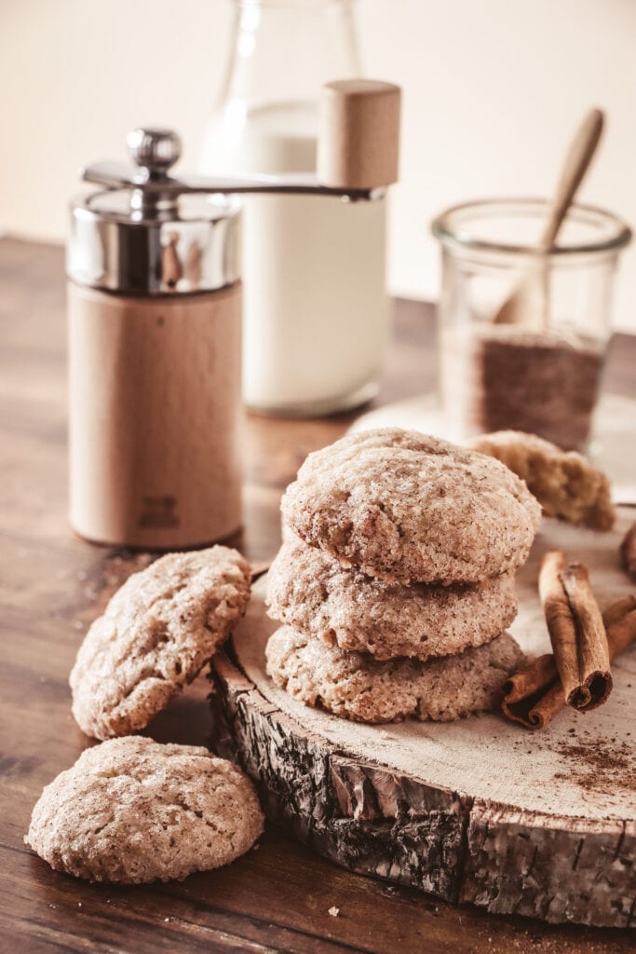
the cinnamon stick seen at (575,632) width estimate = 0.016 m
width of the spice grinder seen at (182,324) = 0.064 m
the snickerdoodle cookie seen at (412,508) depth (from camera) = 0.532 m
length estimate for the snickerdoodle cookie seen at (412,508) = 0.068 m
